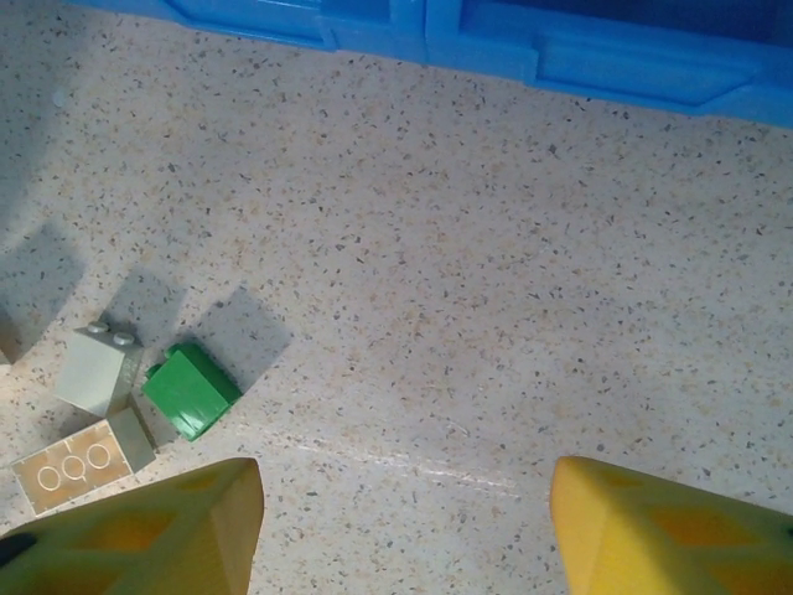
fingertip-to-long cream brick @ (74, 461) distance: 234 mm
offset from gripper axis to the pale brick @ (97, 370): Left by 157 mm, down by 69 mm
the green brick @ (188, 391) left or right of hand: Left
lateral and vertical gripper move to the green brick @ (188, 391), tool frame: Left by 107 mm, down by 75 mm
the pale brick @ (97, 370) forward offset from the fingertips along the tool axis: 138 mm
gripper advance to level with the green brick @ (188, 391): 129 mm
